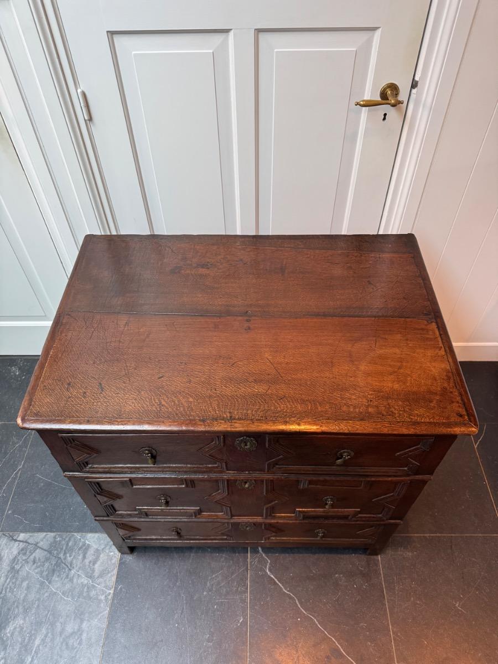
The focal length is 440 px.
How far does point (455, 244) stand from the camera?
152 cm

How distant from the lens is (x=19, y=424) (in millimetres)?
958

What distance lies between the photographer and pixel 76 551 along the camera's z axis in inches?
58.9

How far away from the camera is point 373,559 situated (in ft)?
4.83

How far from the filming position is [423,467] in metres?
1.09

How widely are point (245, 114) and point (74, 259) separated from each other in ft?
2.65

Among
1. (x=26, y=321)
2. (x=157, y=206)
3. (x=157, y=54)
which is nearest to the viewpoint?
(x=157, y=54)

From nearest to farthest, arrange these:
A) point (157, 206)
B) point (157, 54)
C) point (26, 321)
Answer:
point (157, 54), point (157, 206), point (26, 321)

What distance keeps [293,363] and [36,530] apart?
1158 mm

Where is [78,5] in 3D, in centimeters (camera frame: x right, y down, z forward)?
(-42, -80, 109)

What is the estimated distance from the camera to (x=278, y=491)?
1.18 meters

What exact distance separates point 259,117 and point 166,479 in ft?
3.40

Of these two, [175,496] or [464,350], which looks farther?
[464,350]

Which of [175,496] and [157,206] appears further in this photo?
[157,206]

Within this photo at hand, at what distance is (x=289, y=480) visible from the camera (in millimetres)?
1139

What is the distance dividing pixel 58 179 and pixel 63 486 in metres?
1.08

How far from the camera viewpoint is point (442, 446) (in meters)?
1.02

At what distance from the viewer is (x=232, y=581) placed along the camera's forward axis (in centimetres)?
143

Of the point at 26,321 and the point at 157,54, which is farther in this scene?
the point at 26,321

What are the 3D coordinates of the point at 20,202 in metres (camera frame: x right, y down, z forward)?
(-0.77, -0.43, 1.49)

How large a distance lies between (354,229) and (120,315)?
2.76 feet

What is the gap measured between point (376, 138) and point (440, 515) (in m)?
1.28

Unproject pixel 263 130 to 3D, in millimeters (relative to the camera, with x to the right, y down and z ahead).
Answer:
(41, -589, 1294)
